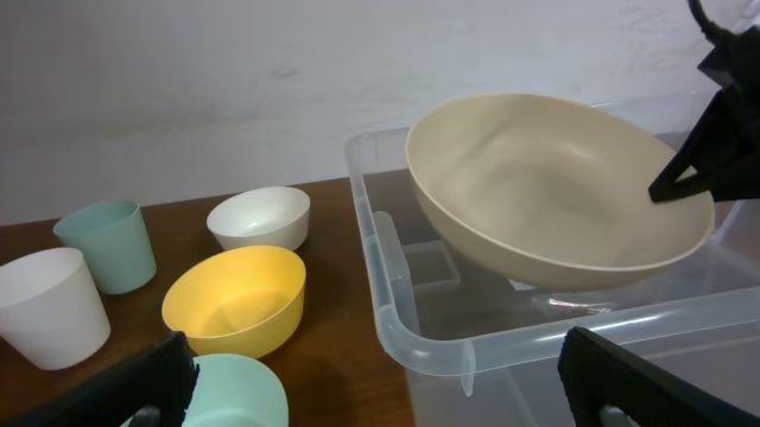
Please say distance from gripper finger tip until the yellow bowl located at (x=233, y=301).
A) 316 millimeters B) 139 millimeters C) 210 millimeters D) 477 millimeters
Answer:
A
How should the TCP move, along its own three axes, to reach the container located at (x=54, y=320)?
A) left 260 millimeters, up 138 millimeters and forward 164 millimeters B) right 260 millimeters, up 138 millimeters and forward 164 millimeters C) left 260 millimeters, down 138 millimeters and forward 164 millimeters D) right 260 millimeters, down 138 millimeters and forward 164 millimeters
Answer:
C
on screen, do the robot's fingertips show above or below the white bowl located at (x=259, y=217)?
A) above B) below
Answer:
B
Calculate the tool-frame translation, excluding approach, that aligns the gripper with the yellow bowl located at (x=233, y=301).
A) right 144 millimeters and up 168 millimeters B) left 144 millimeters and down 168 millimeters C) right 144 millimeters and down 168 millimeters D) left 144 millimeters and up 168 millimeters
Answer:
B
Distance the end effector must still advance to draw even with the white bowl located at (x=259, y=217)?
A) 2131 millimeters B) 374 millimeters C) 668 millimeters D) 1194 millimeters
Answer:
B
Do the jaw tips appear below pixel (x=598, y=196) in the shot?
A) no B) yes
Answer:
B
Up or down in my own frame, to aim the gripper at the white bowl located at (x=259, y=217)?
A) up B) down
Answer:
B
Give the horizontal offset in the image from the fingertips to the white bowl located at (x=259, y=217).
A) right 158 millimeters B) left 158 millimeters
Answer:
B
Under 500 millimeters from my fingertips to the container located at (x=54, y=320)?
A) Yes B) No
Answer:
A
